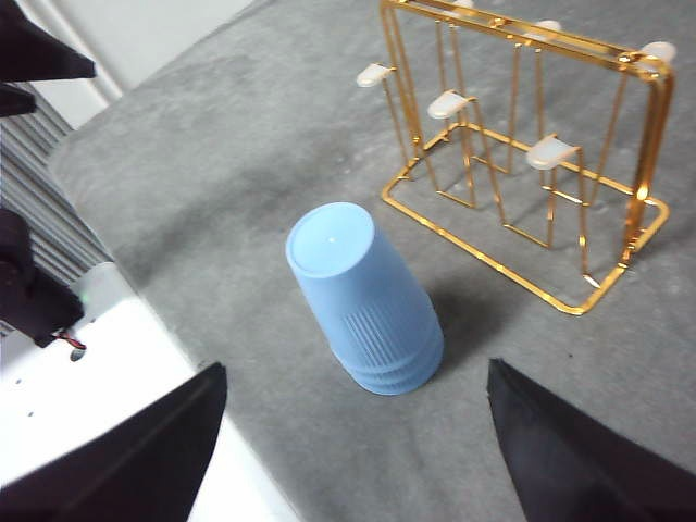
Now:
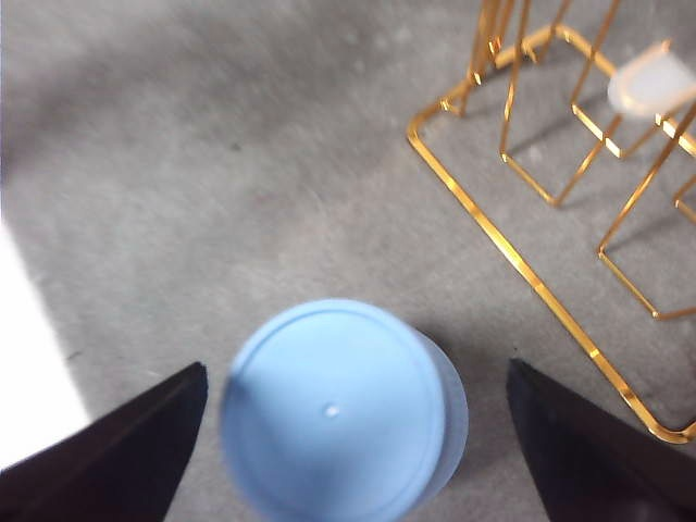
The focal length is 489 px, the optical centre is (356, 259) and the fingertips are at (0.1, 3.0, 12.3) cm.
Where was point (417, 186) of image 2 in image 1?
[392, 221]
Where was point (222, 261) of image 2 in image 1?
[284, 290]
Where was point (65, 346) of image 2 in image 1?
[196, 359]
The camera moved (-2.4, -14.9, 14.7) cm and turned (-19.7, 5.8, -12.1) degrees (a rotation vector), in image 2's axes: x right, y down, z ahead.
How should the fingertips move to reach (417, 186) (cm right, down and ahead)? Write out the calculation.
Match in image 1: (392, 221)
Lens distortion: small
With the camera's turn undone = (392, 221) rotated by (19.7, -5.8, 12.1) degrees = (370, 46)
Shift in y = 46 − 186 = -140 px
Pixels from centre = 46 − 259 = -213 px
Depth = (focal length × move down − pixels from centre × move ahead) / shift = (489 × (-14.9) − (-213) × 14.7) / (-140) = (-7286.1 − (-3131.1)) / (-140) = -4155 / (-140) = 29.7 cm
Right of the camera = (x − centre x) × depth / focal length = (417 − 356) × 29.7 / 489 = 3.7 cm
Down from the camera = (y − centre y) × depth / focal length = (186 − 259) × 29.7 / 489 = -4.4 cm
From the fingertips = (right, down, depth) − fingertips = (3.7, -4.4, 29.7) − (0.1, 3.0, 12.3) = (3.6, -7.4, 17.4) cm
If I closed now, would that point be between the fingertips? no
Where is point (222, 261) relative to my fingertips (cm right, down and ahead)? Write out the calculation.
Match in image 1: (284, 290)
Lens distortion: small
With the camera's turn undone = (284, 290) rotated by (19.7, -5.8, 12.1) degrees = (241, 95)
Shift in y = 95 − 261 = -166 px
Pixels from centre = 95 − 259 = -164 px
Depth = (focal length × move down − pixels from centre × move ahead) / shift = (489 × (-14.9) − (-164) × 14.7) / (-166) = (-7286.1 − (-2410.8)) / (-166) = -4875.3 / (-166) = 29.4 cm
Right of the camera = (x − centre x) × depth / focal length = (222 − 356) × 29.4 / 489 = -8.1 cm
Down from the camera = (y − centre y) × depth / focal length = (261 − 259) × 29.4 / 489 = 0.1 cm
From the fingertips = (right, down, depth) − fingertips = (-8.1, 0.1, 29.4) − (0.1, 3.0, 12.3) = (-8.2, -2.9, 17.1) cm
If I closed now, would that point be between the fingertips? no
